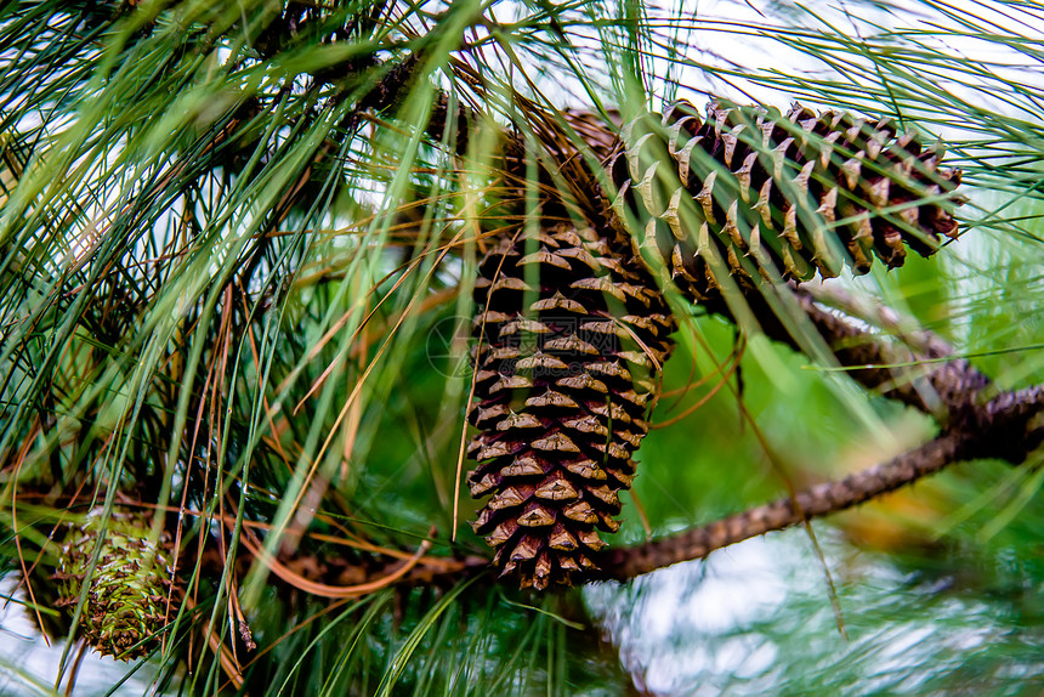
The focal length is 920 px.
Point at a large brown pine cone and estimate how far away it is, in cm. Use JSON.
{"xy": [559, 395], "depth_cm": 30.3}
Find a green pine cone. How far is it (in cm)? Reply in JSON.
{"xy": [119, 584], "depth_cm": 34.4}
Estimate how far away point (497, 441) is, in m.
0.31
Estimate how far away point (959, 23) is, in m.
0.31
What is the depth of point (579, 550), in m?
0.31
